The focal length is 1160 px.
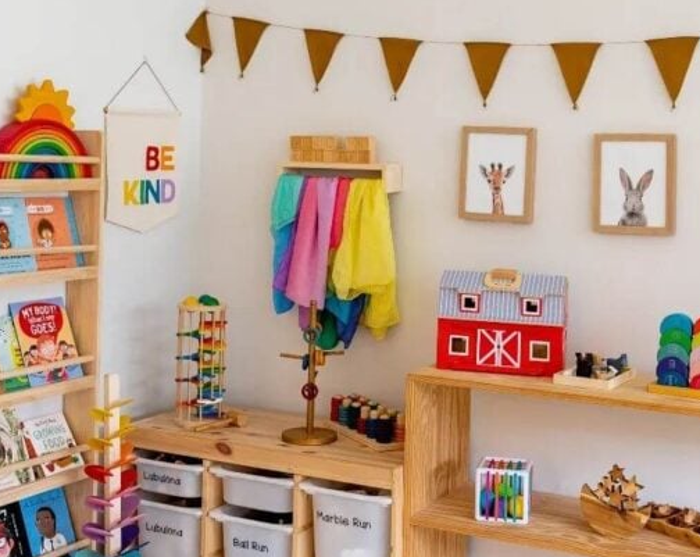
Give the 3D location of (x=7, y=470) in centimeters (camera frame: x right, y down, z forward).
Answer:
(-90, 51, 305)

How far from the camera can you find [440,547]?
3.19m

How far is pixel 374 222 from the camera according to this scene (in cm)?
332

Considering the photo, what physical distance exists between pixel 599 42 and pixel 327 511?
1.47 m

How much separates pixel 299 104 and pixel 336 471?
1.19 metres

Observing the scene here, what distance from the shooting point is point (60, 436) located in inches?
128

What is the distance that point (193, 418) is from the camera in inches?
136

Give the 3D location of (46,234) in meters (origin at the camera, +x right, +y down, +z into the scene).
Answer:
(-0.82, -0.12, 3.18)

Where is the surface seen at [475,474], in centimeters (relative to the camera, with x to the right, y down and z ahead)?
(35, 55, 321)

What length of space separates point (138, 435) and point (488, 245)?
1162 millimetres

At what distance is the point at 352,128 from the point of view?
11.6 feet

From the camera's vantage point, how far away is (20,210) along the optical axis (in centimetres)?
311

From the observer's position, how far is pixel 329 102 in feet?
11.7

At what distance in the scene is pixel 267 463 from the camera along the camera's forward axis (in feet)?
10.5

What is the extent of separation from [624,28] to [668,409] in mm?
1057

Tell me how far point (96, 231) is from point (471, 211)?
1054 mm

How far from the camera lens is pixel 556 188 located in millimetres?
3228

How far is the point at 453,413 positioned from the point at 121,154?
1.27 meters
